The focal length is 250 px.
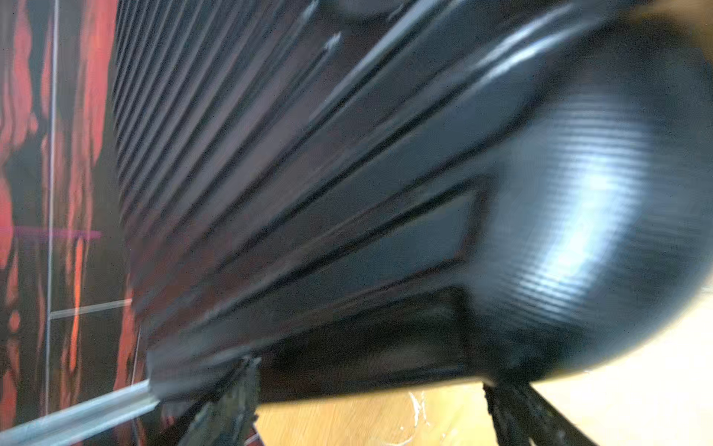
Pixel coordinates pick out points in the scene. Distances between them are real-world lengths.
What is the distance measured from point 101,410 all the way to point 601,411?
0.767 meters

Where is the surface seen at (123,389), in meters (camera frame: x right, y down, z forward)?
(-0.487, 0.322, 0.512)

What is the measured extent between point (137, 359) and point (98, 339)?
3.77 inches

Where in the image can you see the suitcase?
[347,231]

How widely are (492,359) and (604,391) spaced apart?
0.195 metres

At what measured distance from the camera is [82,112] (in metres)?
0.331

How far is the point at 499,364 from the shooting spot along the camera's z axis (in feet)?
0.271

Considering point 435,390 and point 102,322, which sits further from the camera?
point 102,322

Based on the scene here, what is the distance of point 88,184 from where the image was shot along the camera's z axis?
36.3cm

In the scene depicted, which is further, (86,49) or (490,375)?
(86,49)

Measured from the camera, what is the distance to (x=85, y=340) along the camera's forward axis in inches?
17.10

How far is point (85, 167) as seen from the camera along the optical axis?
13.93 inches

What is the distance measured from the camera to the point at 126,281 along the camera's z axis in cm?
44.5

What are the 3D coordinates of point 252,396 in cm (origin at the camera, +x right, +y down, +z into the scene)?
(-3.8, 5.8, 8.9)

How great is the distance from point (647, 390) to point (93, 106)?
0.643 metres

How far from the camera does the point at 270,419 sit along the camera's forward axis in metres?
0.437

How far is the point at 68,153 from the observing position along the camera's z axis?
336mm

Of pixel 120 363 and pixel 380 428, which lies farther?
pixel 120 363
